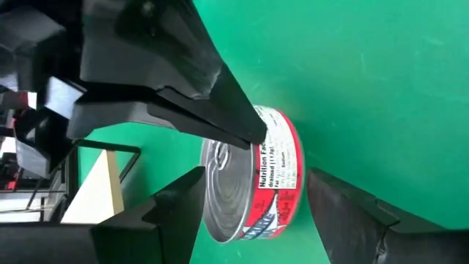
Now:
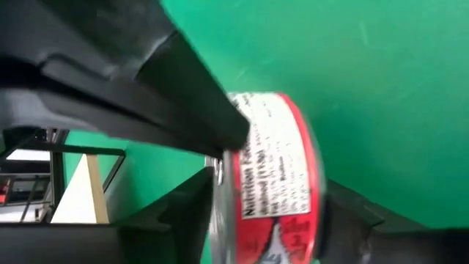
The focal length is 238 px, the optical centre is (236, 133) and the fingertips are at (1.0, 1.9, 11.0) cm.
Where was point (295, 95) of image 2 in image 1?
[301, 108]
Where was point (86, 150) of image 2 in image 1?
[105, 146]
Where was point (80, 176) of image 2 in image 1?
[100, 167]
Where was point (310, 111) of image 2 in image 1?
[312, 122]
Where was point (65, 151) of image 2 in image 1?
[82, 145]
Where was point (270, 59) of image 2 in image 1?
[281, 77]
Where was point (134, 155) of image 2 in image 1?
[148, 153]
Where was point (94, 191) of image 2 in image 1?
[112, 181]
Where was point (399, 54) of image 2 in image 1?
[390, 84]
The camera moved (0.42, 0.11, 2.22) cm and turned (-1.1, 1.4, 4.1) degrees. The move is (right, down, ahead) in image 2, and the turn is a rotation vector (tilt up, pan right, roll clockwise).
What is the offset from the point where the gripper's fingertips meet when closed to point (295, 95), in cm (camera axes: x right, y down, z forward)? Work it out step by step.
Same point in image 1: (301, 108)
Lens distortion: small
Without the rotation = (301, 108) rotated by (1.1, -1.4, -4.1) degrees = (293, 99)
Disparity in y = 99 - 95 = 4 px, too small to triangulate
Depth ~ 14.5 cm
Right of the camera = (x - centre x) * depth / focal length = (295 - 236) * 14.5 / 238 = 3.6 cm
Down from the camera = (y - centre y) * depth / focal length = (95 - 133) * 14.5 / 238 = -2.3 cm
From the fingertips = (right, down, depth) - fingertips = (3.6, -2.3, 14.5) - (1.0, 1.9, 11.0) = (2.6, -4.2, 3.5) cm
Is that point where the fingertips would close? no
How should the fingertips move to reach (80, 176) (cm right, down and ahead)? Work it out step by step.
Same point in image 1: (100, 167)
Lens distortion: small, but the parallax is too slight for a reliable depth
Depth ~ 27.1 cm
Right of the camera ~ -18.0 cm
Down from the camera ~ 4.9 cm
From the fingertips = (right, down, depth) - fingertips = (-18.0, 4.9, 27.1) - (1.0, 1.9, 11.0) = (-19.0, 3.0, 16.1) cm
Is that point where the fingertips would close? no
